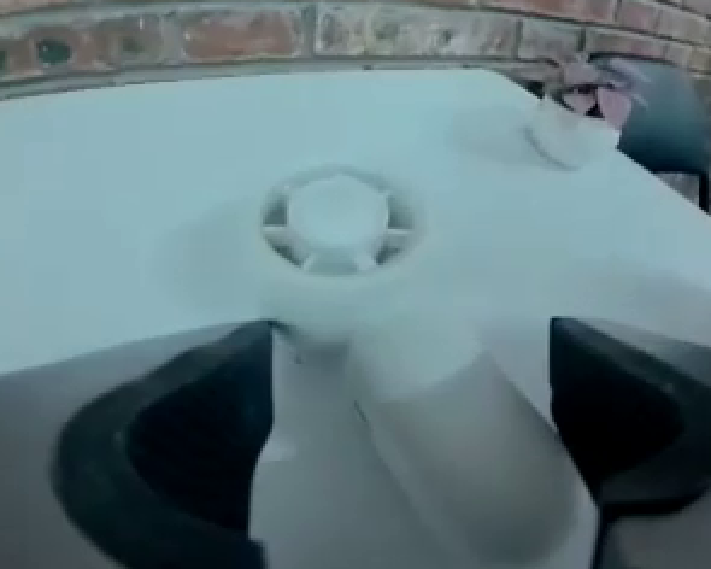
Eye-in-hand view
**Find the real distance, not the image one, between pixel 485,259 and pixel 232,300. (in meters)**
~0.110 meters

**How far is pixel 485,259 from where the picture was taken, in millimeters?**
Maybe 163 millimeters.

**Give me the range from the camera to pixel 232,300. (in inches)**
About 5.8 inches.

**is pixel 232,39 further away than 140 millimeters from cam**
Yes.

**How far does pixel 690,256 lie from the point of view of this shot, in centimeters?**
Close to 15.8 centimeters.

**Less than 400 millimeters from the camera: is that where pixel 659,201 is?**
Yes.

